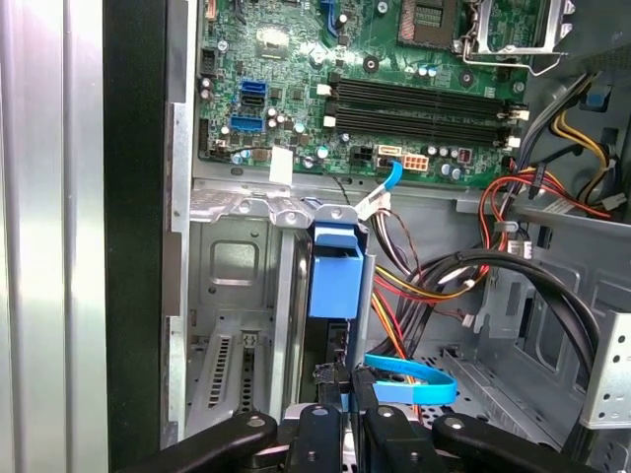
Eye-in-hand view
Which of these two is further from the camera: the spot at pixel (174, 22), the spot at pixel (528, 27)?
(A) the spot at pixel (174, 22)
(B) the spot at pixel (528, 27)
B
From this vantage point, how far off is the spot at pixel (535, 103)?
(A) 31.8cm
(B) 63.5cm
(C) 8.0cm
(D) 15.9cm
A
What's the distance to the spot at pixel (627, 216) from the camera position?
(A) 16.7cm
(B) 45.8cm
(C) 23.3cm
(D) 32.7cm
D
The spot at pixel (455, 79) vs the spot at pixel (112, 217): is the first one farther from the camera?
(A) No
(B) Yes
B
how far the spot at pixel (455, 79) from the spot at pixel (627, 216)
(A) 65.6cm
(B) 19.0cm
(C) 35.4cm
B
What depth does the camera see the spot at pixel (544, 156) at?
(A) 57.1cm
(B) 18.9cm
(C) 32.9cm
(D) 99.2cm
C
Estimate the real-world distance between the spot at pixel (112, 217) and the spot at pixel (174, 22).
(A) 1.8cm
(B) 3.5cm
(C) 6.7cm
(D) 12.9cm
C
